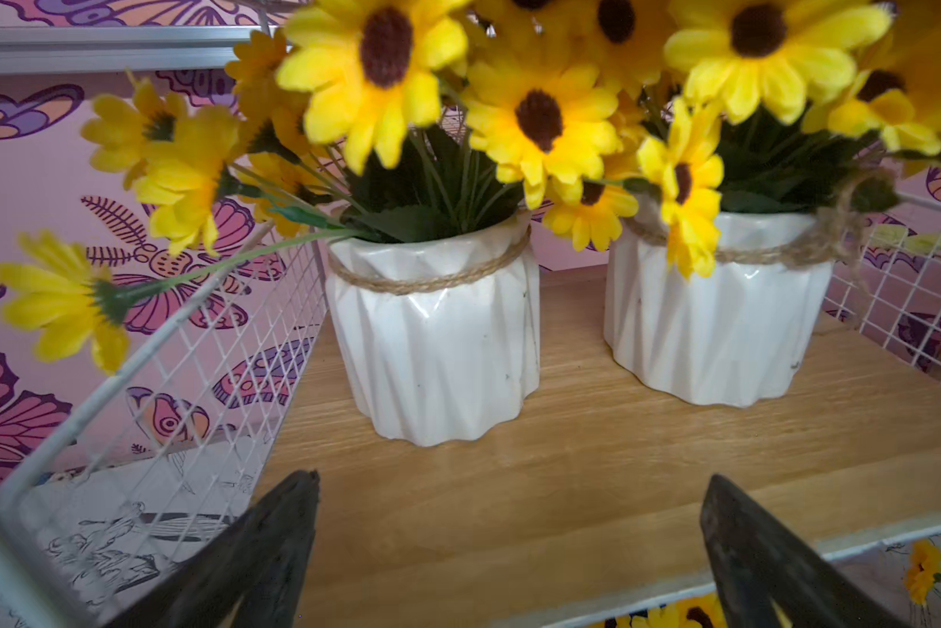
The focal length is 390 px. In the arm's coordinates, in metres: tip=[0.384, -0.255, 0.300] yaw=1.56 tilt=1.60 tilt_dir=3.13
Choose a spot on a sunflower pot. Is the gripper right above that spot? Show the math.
Sunflower pot: pixel (441, 350)
Spot straight below the gripper: (512, 593)
Error right in the picture ≈ -0.026 m
Error up in the picture ≈ 0.051 m
Picture right, in the arm's axes = (cos(yaw), sin(yaw)) = (cos(1.56), sin(1.56)) = (0.011, 1.000)
Picture up, in the arm's axes = (-sin(yaw), cos(yaw)) = (-1.000, 0.011)
Move = error right × picture right + error up × picture up = -0.026 × (0.011, 1.000) + 0.051 × (-1.000, 0.011) = (-0.051, -0.025) m
New position = tip + move = (0.384, -0.255) + (-0.051, -0.025) = (0.333, -0.280) m
Length of the move = √((-0.051)² + (-0.025)²) = 0.057 m
Lined up (within 0.02 m)? 0.057 ≥ 0.02, so no
